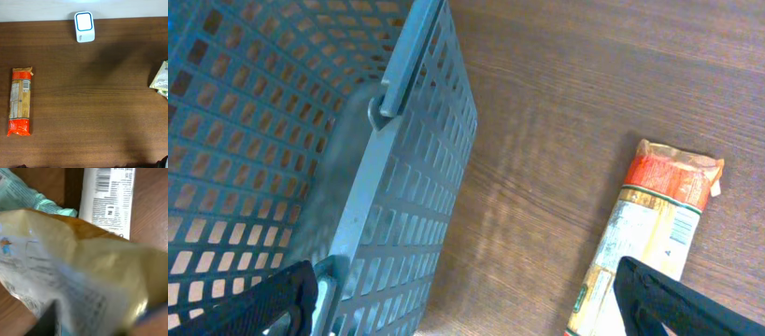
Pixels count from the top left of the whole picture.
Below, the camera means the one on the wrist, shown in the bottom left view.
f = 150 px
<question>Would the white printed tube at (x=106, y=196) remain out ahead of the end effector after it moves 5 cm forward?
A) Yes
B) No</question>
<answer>A)</answer>
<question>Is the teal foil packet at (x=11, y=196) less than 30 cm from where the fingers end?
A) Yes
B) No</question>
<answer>A)</answer>
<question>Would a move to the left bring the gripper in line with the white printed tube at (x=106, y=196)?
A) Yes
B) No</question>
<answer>B)</answer>
